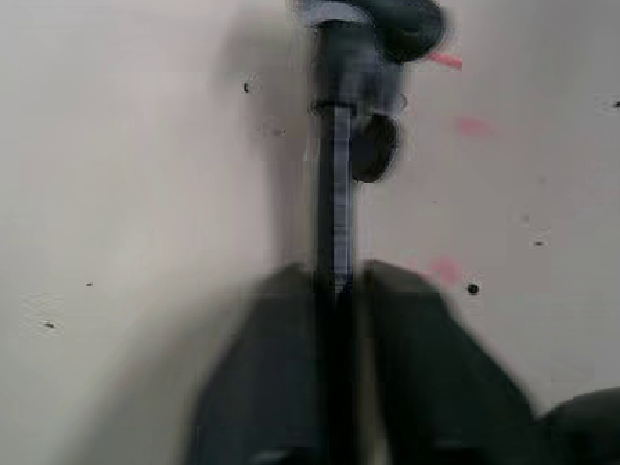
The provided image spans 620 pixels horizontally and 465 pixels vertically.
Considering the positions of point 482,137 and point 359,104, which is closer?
point 359,104

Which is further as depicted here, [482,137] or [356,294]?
[482,137]

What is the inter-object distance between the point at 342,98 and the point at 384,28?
15 mm

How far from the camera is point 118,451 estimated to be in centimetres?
8.8

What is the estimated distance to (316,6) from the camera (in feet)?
0.317

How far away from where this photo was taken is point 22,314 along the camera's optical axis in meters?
0.094

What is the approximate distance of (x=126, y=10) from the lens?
0.120 metres

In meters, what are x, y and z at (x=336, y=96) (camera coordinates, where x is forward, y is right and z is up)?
(0.098, 0.005, 0.024)

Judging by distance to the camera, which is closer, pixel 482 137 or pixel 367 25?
pixel 367 25

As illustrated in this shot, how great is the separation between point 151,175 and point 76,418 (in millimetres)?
46

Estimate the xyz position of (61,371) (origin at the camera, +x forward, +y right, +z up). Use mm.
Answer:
(91, -42, -24)

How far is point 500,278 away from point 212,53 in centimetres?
7.7

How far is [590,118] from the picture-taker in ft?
0.427

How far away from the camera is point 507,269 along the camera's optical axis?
0.364ft

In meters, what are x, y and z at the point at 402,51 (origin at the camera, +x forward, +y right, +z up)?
(0.102, 0.017, 0.034)

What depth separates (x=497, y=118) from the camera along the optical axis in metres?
0.126

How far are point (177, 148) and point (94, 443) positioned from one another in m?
0.056

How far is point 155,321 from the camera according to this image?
0.096 metres

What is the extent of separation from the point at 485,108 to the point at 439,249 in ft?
0.127

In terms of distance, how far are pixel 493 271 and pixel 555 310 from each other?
0.014 metres

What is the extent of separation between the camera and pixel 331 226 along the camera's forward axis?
95mm
